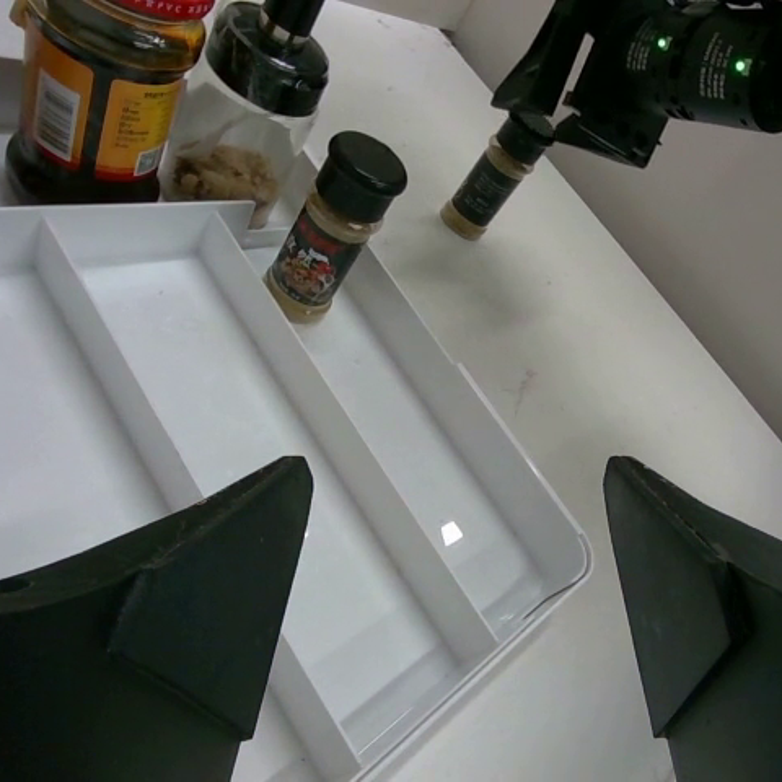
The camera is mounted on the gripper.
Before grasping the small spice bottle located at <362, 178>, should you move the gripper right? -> No.
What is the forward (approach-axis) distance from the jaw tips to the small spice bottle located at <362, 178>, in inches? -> Around 7.1 inches forward.
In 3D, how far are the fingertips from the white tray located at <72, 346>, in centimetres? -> 22.1 centimetres in a straight line.
